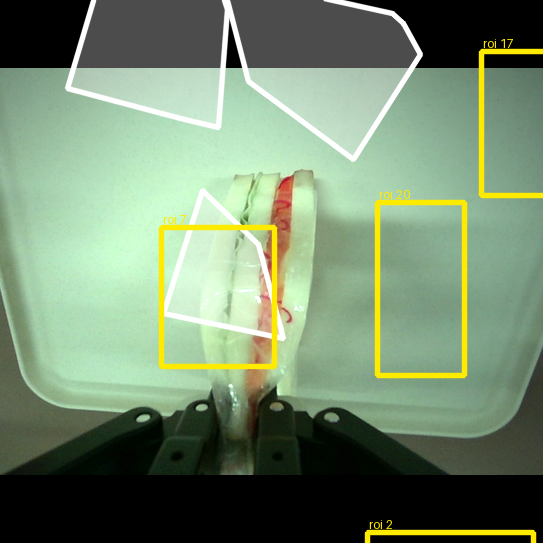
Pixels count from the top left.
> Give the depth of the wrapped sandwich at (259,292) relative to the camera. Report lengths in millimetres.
140
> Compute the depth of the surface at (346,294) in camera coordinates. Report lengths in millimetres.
229
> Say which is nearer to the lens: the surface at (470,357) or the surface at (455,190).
surface at (455,190)
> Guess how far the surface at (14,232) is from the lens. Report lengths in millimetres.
224
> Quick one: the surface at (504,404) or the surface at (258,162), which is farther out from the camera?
surface at (504,404)
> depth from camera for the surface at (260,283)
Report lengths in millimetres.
143
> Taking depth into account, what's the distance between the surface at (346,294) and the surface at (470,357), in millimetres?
106
